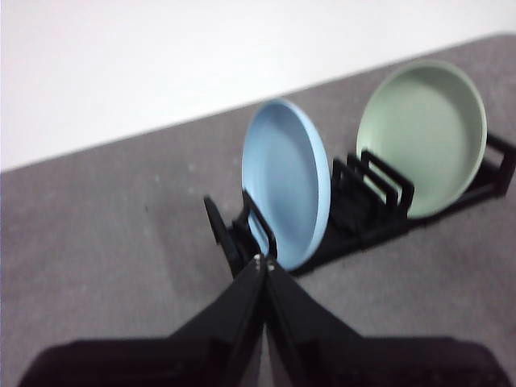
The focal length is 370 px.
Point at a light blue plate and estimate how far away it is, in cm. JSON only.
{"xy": [285, 172], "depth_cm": 44.7}
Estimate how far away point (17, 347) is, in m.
0.42
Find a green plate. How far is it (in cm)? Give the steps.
Pixel: (423, 124)
Opposite edges: (384, 81), (469, 183)
Size in pixels = sqrt((469 - 384)^2 + (183 - 81)^2) = 133 px
Actual size: about 17.6 cm
Depth = focal length * actual size / size in pixels = 370 * 17.6 / 133 = 49.0 cm
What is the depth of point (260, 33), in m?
0.76
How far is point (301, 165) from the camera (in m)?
0.41
